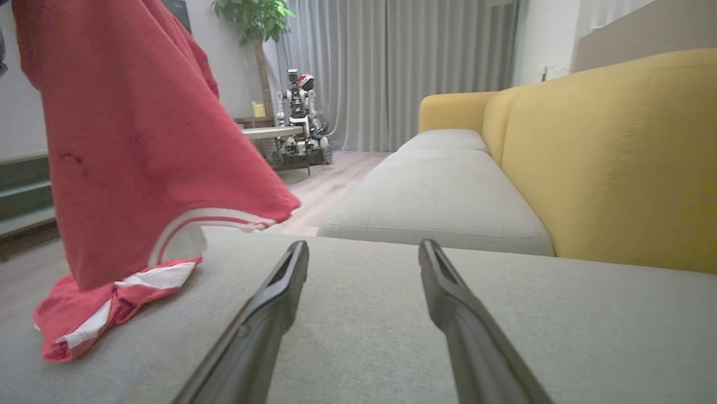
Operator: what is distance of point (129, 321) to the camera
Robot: about 327 mm
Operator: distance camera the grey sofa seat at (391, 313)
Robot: about 305 mm
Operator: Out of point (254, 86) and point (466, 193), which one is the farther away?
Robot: point (254, 86)
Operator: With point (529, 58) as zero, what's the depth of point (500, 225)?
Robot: about -1585 mm
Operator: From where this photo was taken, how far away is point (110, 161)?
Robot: about 208 mm
